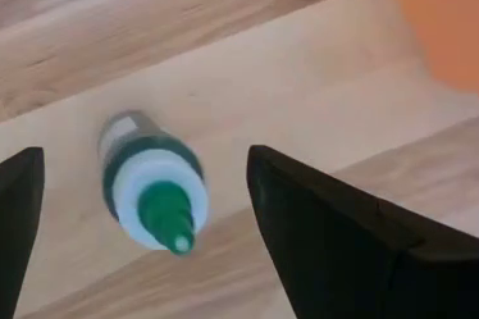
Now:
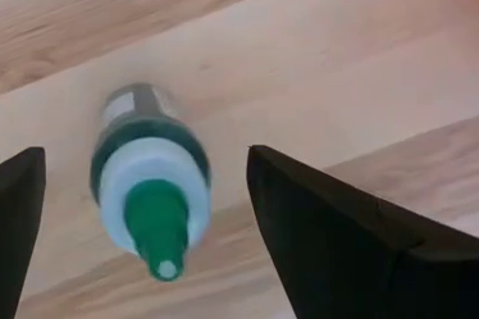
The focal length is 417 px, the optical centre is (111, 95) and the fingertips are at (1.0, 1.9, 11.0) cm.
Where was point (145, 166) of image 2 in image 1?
[153, 171]
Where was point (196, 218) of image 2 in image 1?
[199, 213]
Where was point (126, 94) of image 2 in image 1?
[124, 118]
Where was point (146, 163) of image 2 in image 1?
[153, 168]
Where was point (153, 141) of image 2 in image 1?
[156, 152]
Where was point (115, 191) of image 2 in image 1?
[131, 191]
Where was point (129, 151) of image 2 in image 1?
[137, 161]
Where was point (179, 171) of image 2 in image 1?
[183, 174]
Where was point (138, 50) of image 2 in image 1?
[134, 80]
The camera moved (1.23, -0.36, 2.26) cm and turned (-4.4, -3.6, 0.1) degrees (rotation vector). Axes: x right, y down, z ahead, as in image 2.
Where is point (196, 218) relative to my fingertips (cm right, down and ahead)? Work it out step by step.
Same point in image 1: (199, 213)
Lens distortion: small
Corrected for the turn = (199, 213) rotated by (4.4, 3.6, -0.1) degrees = (225, 180)
Shift in y = 180 - 218 = -38 px
Pixels from centre = 180 - 95 = 85 px
Depth = (focal length * move down - pixels from centre * move ahead) / shift = (417 * (-0.36) - 85 * 2.26) / (-38) = (-150.12 - 192.1) / (-38) = -342.22 / (-38) = 9.0 cm
Right of the camera = (x - centre x) * depth / focal length = (196 - 111) * 9.0 / 417 = 1.8 cm
Down from the camera = (y - centre y) * depth / focal length = (218 - 95) * 9.0 / 417 = 2.7 cm
Offset = (right, down, depth) - fingertips = (1.8, 2.7, 9.0) - (1.0, 1.9, 11.0) = (0.8, 0.8, -2.0) cm
Between the fingers? yes
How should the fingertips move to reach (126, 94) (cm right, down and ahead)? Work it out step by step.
Same point in image 1: (124, 118)
Lens distortion: small
Corrected for the turn = (124, 118) rotated by (4.4, 3.6, -0.1) degrees = (150, 86)
Shift in x = 150 - 126 = 24 px
Pixels from centre = 150 - 111 = 39 px
Depth = (focal length * move right - pixels from centre * move ahead) / shift = (417 * 1.23 - 39 * 2.26) / 24 = (512.91 - 88.14) / 24 = 424.77 / 24 = 17.7 cm
Right of the camera = (x - centre x) * depth / focal length = (126 - 111) * 17.7 / 417 = 0.6 cm
Down from the camera = (y - centre y) * depth / focal length = (94 - 95) * 17.7 / 417 = 0.0 cm
Offset = (right, down, depth) - fingertips = (0.6, 0.0, 17.7) - (1.0, 1.9, 11.0) = (-0.4, -1.9, 6.7) cm
Between the fingers? no
